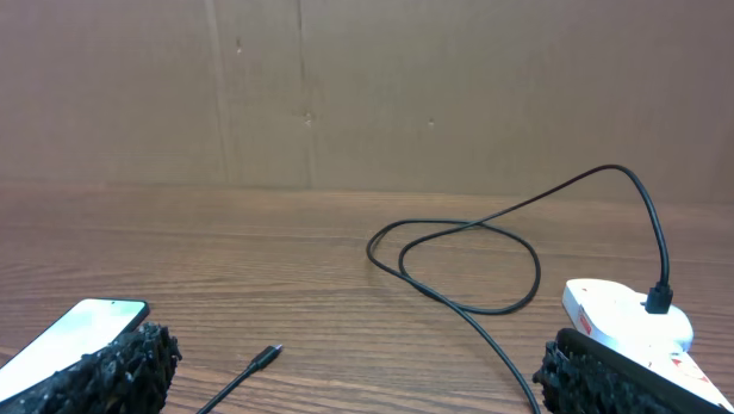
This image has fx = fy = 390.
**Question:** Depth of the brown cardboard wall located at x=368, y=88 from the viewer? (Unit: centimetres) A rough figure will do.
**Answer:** ~57 centimetres.

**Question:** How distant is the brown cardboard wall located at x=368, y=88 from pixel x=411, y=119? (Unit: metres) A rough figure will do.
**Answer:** ~0.08 metres.

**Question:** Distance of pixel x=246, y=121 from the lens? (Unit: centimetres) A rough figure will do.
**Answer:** ~62 centimetres.

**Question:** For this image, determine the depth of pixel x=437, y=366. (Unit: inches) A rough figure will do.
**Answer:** ~12 inches.

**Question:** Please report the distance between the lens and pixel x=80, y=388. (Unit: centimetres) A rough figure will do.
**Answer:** ~6 centimetres.

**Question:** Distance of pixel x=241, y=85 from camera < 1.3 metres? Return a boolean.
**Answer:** True

